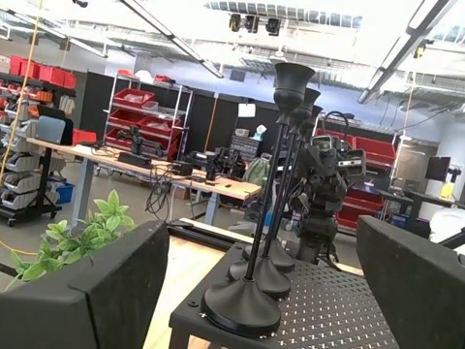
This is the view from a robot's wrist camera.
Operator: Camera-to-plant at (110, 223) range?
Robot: 36.1 cm
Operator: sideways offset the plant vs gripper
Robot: Left 15.6 cm
